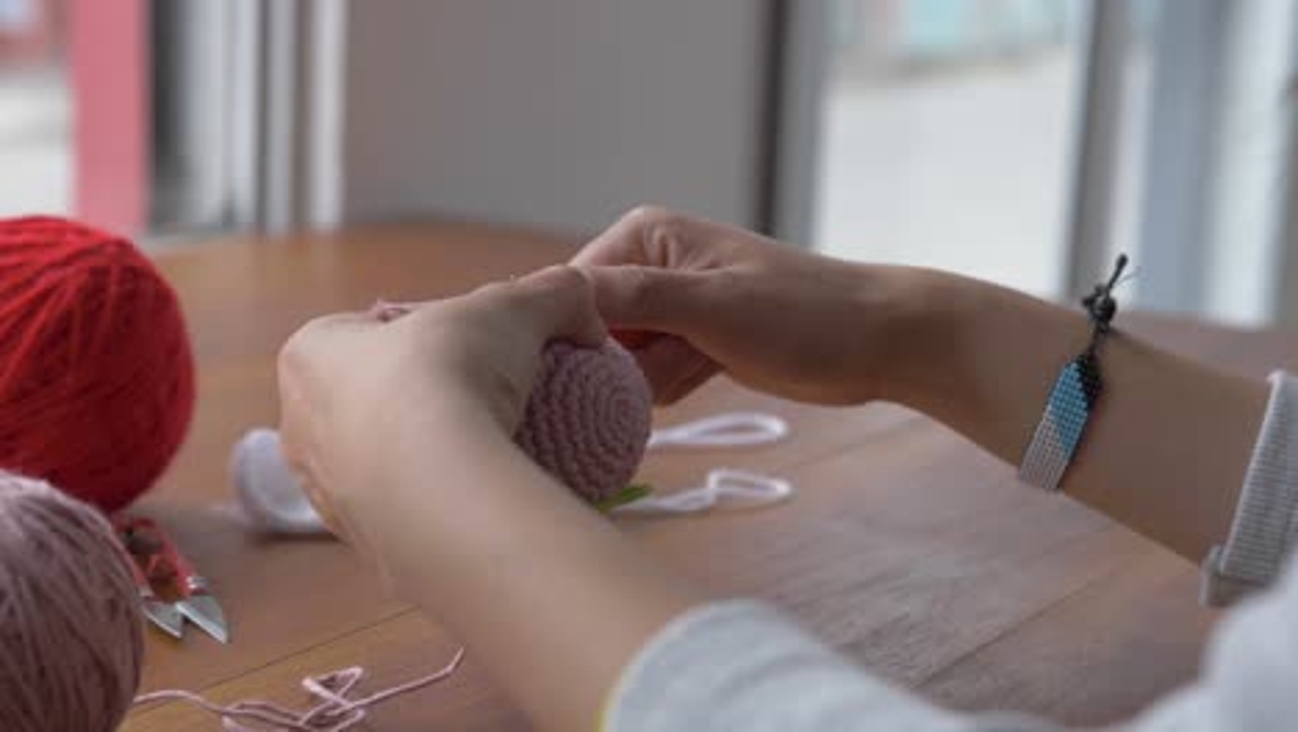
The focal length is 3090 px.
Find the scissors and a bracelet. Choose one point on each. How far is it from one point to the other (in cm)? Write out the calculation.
Scissors: pixel (167, 578), depth ≈ 107.2 cm
Bracelet: pixel (1071, 395), depth ≈ 109.1 cm
Difference in the image plane ≈ 32.2 cm
Depth difference = 109.1 − 107.2 = 1.9 cm
Distance = √(difference in the image plane² + depth difference²) = √(32.2² + 1.9²) = 32.3 cm
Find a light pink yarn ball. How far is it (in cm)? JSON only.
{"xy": [589, 420], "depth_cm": 97.1}
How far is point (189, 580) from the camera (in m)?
1.06
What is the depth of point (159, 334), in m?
1.09
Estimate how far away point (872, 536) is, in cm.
115.8
